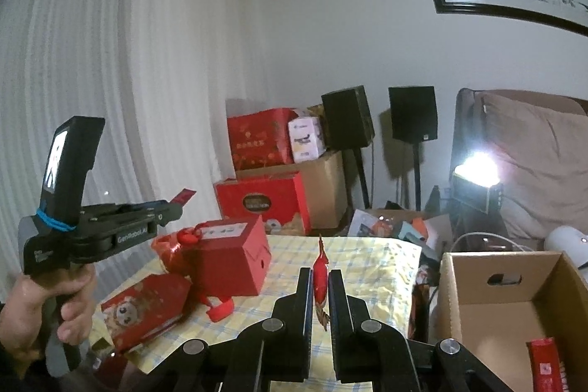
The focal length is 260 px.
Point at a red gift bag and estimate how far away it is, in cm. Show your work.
Location: (259, 137)
Edges: (261, 111), (268, 166)
Size in the image = √((268 - 261)² + (166 - 111)²) = 55 px
Real size ≈ 20.3 cm
Depth = focal length · real size / size in the image = 260 · 20.3 / 55 = 96.0 cm
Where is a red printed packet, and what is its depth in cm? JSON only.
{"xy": [319, 274], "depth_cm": 11.9}
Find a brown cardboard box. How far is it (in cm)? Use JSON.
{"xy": [495, 320], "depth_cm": 32.9}
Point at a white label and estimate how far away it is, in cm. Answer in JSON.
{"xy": [217, 231], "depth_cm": 41.9}
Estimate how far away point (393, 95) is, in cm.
92.3
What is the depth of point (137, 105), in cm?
52.4
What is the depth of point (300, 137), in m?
0.914
